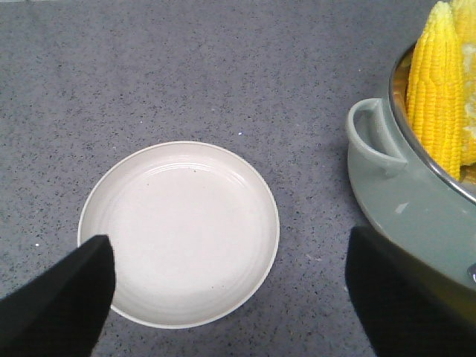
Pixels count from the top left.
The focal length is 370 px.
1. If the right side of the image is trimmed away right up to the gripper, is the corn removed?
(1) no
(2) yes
2
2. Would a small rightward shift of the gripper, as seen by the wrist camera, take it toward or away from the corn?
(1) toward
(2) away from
1
